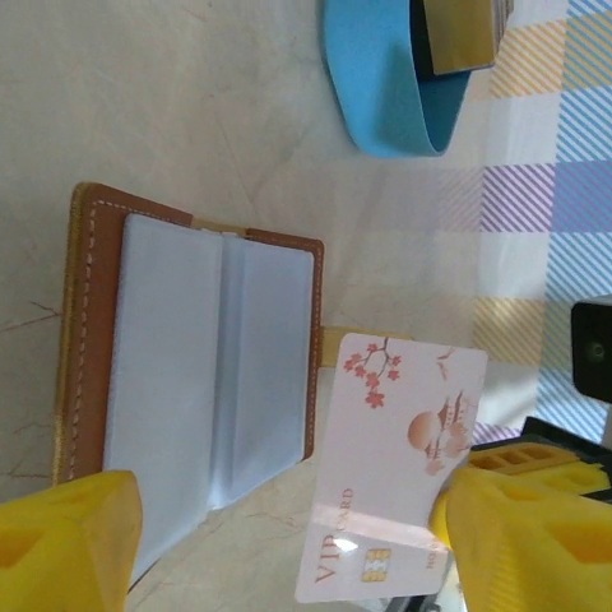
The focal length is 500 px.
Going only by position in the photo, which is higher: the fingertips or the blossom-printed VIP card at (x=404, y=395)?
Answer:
The blossom-printed VIP card at (x=404, y=395).
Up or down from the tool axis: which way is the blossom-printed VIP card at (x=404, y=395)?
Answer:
Down.
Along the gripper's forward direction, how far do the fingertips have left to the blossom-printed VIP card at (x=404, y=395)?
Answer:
6.0 cm.
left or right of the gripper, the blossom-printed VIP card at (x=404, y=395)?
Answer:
Right.
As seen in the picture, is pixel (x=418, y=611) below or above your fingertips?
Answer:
Below.
